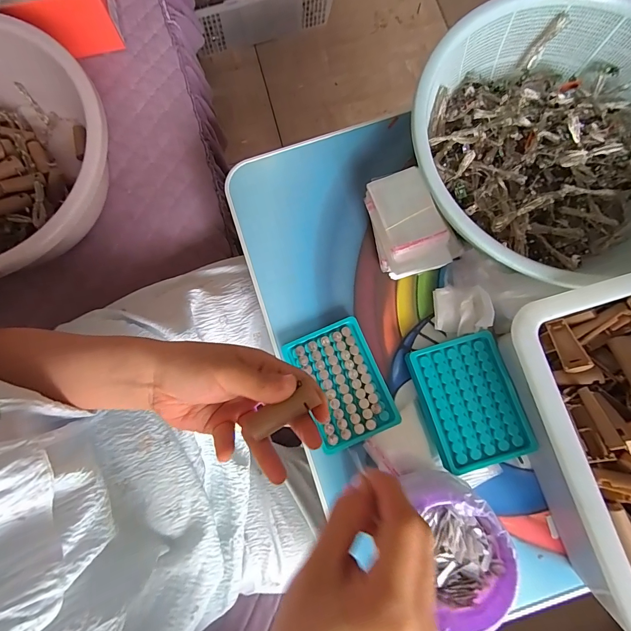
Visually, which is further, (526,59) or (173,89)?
(173,89)

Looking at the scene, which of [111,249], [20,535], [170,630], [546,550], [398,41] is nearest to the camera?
[20,535]

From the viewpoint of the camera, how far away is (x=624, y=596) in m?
0.319

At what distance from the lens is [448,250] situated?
1.382ft

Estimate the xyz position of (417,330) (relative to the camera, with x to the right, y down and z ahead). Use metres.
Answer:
(0.120, 0.016, 0.438)

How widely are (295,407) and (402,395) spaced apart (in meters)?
0.227

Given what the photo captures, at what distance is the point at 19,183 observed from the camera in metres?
0.433

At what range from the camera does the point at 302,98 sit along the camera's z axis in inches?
40.96

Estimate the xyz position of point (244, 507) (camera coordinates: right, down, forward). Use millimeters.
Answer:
(-80, 209, 403)

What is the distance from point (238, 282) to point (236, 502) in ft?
0.849

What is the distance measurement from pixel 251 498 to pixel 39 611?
0.905 ft

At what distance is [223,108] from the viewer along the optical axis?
101.4 cm

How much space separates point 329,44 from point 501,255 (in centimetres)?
101.5

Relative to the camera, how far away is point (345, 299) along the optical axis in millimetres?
446

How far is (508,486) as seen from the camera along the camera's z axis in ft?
1.386

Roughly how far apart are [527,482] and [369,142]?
0.443 meters

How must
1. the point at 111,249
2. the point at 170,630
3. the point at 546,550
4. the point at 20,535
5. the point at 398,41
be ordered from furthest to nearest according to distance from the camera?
the point at 398,41
the point at 111,249
the point at 546,550
the point at 170,630
the point at 20,535

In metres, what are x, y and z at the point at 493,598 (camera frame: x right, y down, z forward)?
(0.154, 0.245, 0.341)

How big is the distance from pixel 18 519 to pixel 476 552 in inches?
13.94

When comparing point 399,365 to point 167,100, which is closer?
point 399,365

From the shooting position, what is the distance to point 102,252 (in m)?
0.494

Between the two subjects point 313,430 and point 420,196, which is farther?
point 420,196

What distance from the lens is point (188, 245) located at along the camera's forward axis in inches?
20.78
